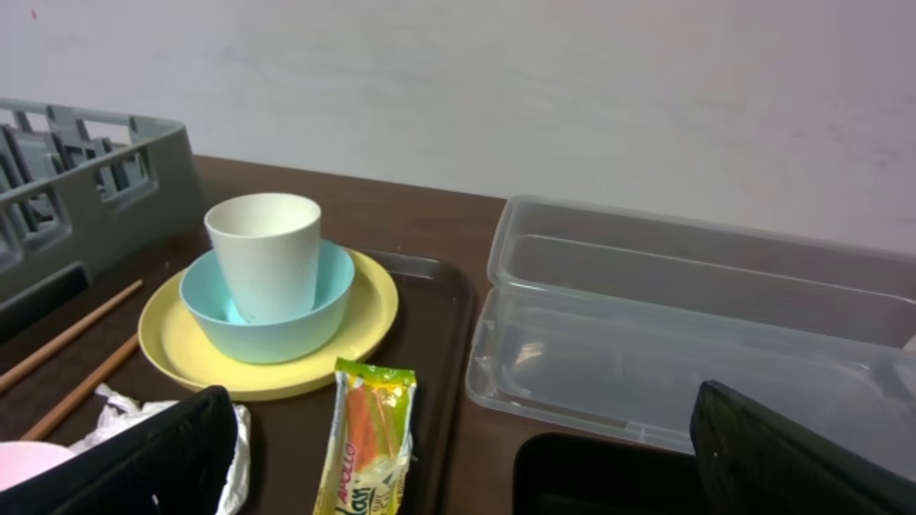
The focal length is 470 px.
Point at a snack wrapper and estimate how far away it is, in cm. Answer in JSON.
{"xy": [367, 459], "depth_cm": 25.0}
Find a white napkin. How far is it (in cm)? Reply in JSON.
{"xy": [122, 412], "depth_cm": 26.8}
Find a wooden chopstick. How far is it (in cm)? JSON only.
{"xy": [67, 335], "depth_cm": 32.9}
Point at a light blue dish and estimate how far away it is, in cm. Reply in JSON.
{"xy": [278, 342], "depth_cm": 30.1}
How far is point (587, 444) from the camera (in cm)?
24.4
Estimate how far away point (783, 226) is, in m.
0.555
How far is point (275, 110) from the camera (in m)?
0.608
